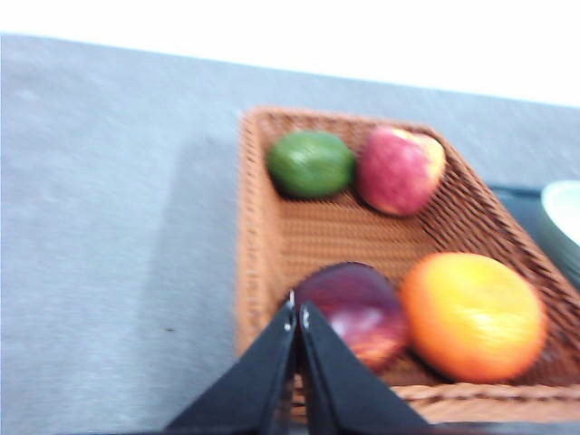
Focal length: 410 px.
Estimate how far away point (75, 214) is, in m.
0.325
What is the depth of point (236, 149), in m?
0.450
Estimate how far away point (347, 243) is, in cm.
33.2
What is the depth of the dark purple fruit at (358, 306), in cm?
20.5
